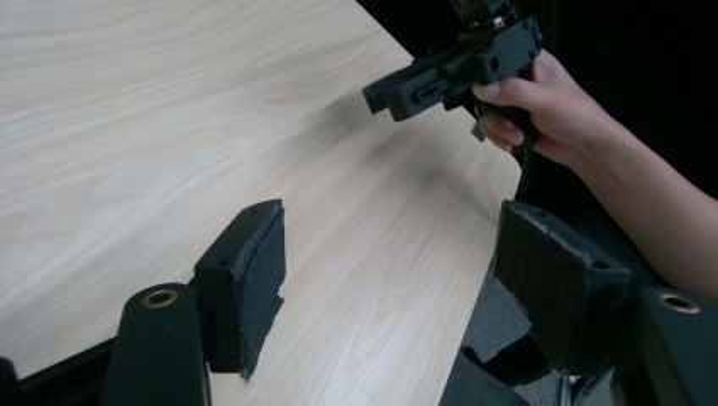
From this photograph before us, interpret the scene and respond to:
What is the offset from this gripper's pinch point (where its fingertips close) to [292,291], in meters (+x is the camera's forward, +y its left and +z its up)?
(0.128, 0.054, -0.051)

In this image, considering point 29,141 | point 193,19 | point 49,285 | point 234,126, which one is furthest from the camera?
point 193,19

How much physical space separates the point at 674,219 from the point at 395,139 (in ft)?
0.839

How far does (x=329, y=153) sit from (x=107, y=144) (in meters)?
0.164

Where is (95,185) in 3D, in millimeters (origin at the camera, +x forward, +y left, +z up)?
(211, 153, 10)

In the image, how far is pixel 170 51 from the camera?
0.291m

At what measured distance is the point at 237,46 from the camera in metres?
0.336

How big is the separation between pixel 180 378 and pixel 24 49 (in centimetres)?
28.8

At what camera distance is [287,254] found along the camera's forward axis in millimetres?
254

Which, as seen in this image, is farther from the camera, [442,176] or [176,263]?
[442,176]

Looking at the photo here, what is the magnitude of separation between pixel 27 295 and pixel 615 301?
0.752 ft

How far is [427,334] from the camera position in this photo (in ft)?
0.921

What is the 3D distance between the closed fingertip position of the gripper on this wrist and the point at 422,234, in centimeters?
22.7

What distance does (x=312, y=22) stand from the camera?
1.385 ft

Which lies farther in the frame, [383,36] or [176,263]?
[383,36]

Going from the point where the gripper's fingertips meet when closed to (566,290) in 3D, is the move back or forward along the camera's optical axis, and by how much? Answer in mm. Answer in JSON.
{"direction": "back", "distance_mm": 40}

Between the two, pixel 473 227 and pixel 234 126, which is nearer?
pixel 234 126

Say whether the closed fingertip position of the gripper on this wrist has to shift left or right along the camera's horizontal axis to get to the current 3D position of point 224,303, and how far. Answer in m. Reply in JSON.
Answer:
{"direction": "left", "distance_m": 0.034}

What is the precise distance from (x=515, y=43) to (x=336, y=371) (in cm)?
25.3

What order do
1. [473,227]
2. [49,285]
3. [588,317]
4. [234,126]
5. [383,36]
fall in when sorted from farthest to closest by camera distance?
[383,36]
[473,227]
[234,126]
[49,285]
[588,317]

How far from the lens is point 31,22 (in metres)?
0.242

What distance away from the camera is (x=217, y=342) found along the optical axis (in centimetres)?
6.8

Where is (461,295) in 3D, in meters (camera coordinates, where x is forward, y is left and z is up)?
(0.321, -0.089, -0.081)

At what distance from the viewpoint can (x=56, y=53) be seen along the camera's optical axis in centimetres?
24.1

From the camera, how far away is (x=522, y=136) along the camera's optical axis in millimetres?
305

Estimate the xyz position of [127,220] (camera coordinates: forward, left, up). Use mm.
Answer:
(211, 134, -10)

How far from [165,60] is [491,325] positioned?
127.4 cm
